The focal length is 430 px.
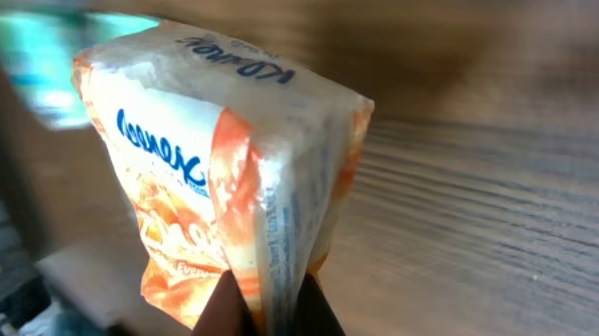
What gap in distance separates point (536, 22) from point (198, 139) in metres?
0.08

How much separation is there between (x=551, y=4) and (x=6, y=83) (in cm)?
46.4

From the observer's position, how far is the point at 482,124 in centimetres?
11.5

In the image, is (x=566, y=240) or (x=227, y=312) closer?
(x=227, y=312)

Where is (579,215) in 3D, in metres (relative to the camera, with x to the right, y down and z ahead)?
(0.069, 0.011, 0.109)

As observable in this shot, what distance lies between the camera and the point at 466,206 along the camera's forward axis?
129 millimetres

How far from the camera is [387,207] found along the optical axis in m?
0.15

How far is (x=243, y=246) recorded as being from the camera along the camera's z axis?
7.5cm

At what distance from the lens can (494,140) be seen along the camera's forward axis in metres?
0.12

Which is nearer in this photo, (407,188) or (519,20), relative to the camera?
(519,20)

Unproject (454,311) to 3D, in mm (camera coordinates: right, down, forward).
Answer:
(52, 48, 151)

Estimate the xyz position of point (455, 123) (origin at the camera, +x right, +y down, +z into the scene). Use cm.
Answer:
(4.3, -1.2, 12.0)

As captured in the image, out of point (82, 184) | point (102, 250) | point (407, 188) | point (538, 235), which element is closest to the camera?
point (538, 235)

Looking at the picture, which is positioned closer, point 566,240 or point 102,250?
point 566,240

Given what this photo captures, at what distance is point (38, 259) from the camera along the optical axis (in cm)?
54.0

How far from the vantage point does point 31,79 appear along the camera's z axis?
23.6 centimetres

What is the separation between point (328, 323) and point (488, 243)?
77mm

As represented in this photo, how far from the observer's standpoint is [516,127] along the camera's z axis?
10.9 cm

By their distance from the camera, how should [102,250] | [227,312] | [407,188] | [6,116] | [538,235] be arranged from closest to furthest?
1. [227,312]
2. [538,235]
3. [407,188]
4. [102,250]
5. [6,116]

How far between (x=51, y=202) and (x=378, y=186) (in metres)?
0.45

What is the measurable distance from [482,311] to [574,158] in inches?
2.43

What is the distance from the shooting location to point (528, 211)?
0.386 feet

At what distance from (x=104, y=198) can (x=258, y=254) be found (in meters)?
0.31
